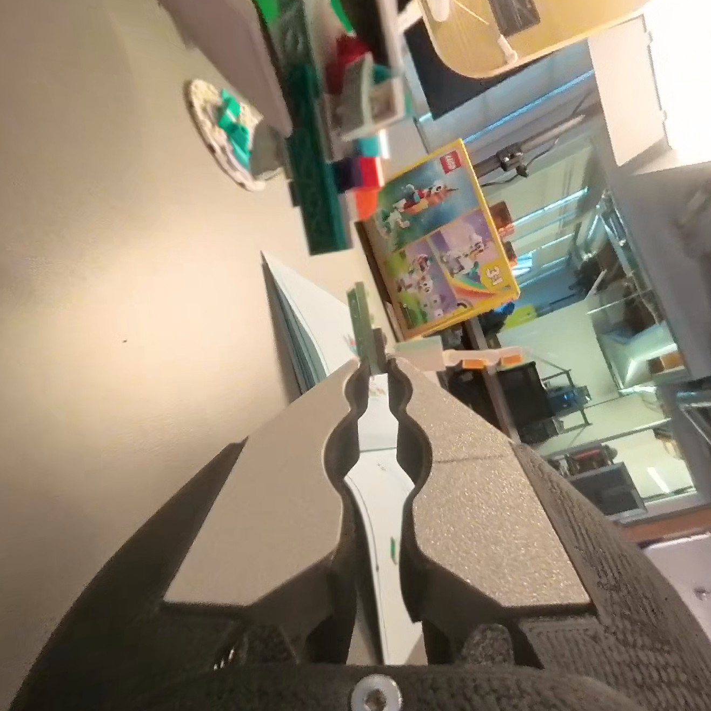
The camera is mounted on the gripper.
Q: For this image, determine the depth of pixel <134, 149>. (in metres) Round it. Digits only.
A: 0.20
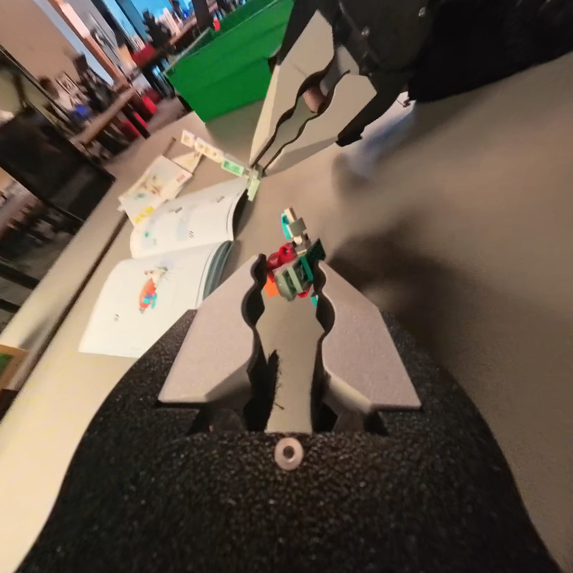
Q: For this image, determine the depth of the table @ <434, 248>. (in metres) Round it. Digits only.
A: 0.16
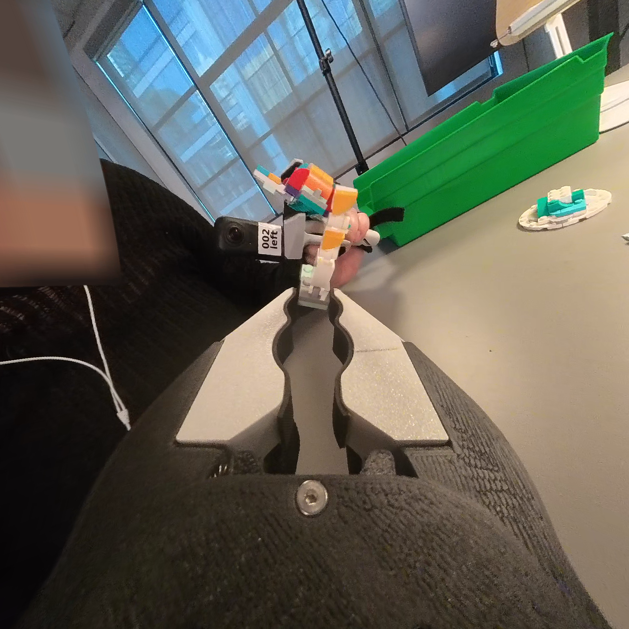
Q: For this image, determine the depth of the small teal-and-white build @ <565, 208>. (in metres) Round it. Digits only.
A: 0.24
